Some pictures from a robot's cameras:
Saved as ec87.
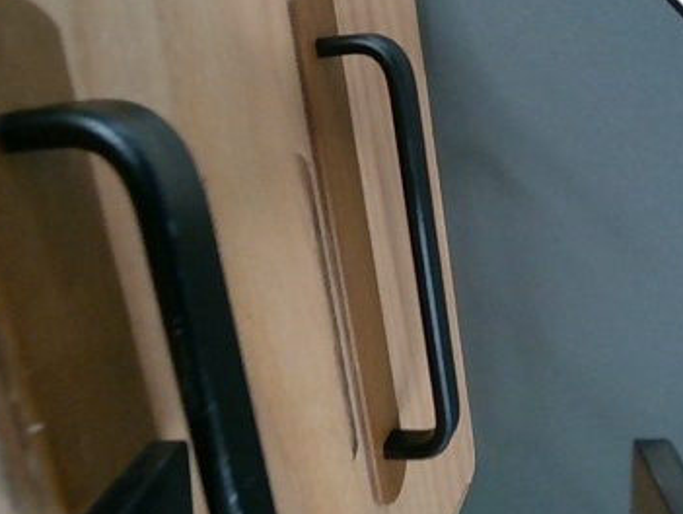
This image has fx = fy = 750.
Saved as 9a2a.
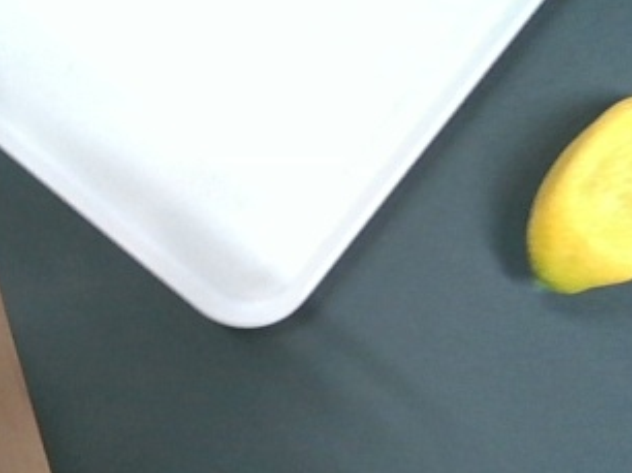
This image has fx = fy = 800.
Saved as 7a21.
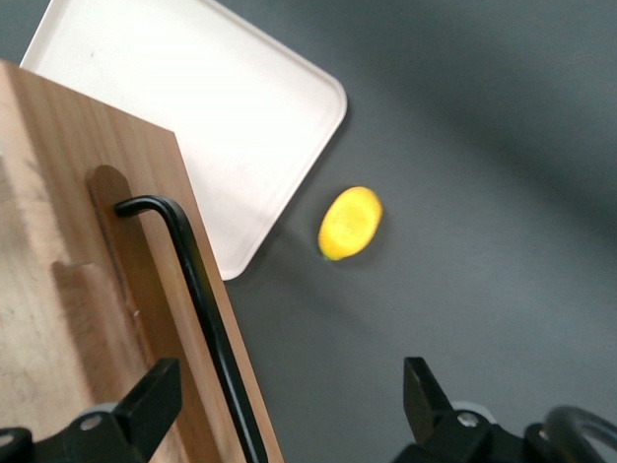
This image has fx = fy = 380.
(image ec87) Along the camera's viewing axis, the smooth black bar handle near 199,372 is 139 millimeters out.
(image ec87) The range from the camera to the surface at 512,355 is 429 millimeters.
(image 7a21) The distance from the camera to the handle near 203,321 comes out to 167 millimeters.
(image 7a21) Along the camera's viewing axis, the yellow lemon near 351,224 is 405 millimeters out.
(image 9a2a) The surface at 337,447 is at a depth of 376 millimeters.
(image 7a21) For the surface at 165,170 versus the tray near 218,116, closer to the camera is the surface at 165,170.
